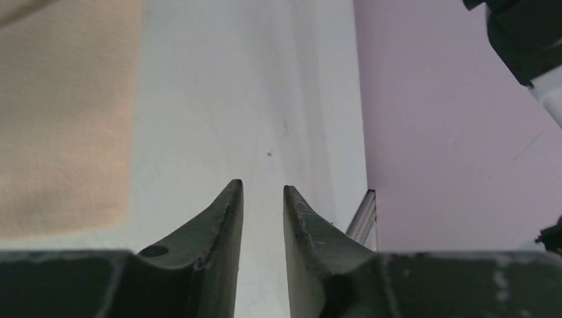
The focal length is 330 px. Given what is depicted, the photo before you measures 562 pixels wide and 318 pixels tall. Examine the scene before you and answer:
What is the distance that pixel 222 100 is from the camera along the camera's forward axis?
0.283 metres

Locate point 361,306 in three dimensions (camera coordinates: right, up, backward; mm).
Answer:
(10, -18, -40)

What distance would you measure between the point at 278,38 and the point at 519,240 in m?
0.669

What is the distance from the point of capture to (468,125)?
0.648 metres

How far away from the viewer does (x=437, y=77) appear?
0.634 m

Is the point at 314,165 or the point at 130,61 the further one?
the point at 314,165

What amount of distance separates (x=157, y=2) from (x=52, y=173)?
133 millimetres

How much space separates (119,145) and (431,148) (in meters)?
0.659

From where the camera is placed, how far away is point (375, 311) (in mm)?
36

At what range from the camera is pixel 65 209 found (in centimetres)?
15.2

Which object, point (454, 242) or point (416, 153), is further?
point (454, 242)

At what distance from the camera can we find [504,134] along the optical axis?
62.8 centimetres

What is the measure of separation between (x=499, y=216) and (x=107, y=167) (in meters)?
0.764

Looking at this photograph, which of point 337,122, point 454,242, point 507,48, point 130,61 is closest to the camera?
point 130,61

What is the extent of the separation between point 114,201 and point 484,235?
30.62 inches

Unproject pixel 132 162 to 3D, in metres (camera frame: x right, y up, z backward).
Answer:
(-0.095, -0.002, -0.206)

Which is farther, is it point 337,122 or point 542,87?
point 337,122

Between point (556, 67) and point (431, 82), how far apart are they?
438 mm

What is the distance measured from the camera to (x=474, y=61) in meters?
0.597

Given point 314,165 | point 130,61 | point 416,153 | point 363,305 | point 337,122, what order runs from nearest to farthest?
point 363,305, point 130,61, point 314,165, point 337,122, point 416,153

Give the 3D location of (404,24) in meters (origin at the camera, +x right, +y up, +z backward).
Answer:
(0.228, 0.251, -0.617)

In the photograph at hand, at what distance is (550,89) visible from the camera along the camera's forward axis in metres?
0.236

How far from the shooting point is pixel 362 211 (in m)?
0.722
